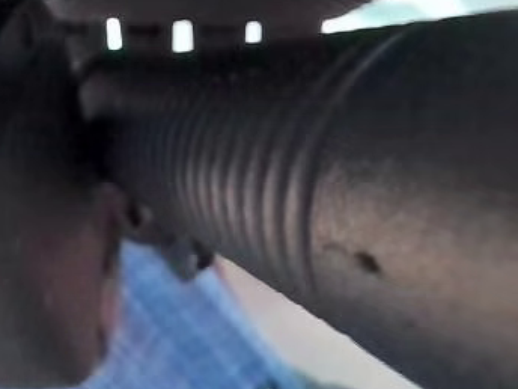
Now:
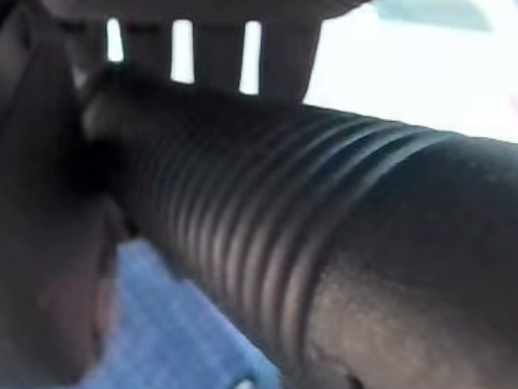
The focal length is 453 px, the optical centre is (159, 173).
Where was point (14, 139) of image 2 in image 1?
on the gripper
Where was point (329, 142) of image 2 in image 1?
on the gripper
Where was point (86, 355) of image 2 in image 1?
on the gripper
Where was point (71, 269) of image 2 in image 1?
on the gripper
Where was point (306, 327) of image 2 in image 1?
on the gripper
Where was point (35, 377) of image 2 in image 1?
on the gripper
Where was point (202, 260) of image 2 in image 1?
on the gripper
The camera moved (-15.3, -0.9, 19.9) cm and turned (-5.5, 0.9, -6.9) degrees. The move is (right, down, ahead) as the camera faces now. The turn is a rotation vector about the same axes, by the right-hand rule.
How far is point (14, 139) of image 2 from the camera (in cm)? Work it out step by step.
Same point in image 1: it moves with the camera, so can't triangulate
Depth by eye ≈ 6.0 cm
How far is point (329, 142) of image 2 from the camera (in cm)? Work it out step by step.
Same point in image 1: it moves with the camera, so can't triangulate
Depth by eye ≈ 5.4 cm
